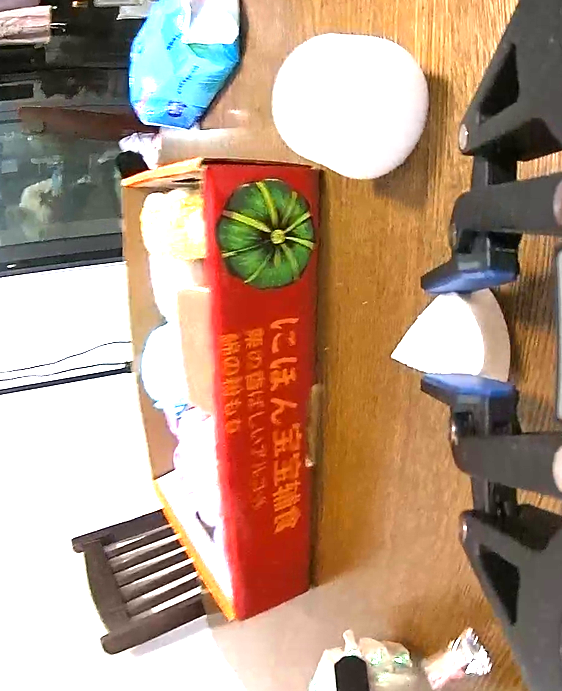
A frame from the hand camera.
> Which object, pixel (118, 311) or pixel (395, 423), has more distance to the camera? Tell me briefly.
For pixel (118, 311) versus pixel (395, 423), the deeper object is pixel (118, 311).
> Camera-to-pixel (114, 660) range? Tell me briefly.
The depth at pixel (114, 660) is 0.741 m.
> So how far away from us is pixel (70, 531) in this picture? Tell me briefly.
In camera coordinates, pixel (70, 531) has a depth of 1.122 m.
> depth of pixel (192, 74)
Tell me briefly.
Pixel (192, 74) has a depth from the camera of 0.313 m.
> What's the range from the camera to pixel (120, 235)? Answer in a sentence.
From the viewpoint of this photo, pixel (120, 235) is 1.770 m away.
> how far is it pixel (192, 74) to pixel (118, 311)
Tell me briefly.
Between pixel (192, 74) and pixel (118, 311), the distance is 1.568 m.
